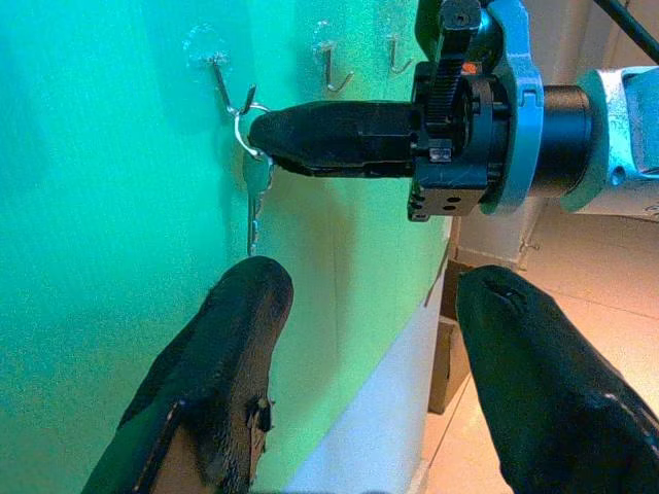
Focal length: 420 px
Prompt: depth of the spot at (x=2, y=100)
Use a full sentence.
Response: The camera sees the spot at (x=2, y=100) at a depth of 10.9 cm.

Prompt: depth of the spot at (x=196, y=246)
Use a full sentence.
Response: The camera sees the spot at (x=196, y=246) at a depth of 18.2 cm.

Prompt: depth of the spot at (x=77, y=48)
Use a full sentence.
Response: The camera sees the spot at (x=77, y=48) at a depth of 12.2 cm.

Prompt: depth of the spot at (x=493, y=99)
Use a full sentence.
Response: The camera sees the spot at (x=493, y=99) at a depth of 15.0 cm.

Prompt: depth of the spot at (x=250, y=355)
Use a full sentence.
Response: The camera sees the spot at (x=250, y=355) at a depth of 7.2 cm.

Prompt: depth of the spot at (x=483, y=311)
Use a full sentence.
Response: The camera sees the spot at (x=483, y=311) at a depth of 8.8 cm.

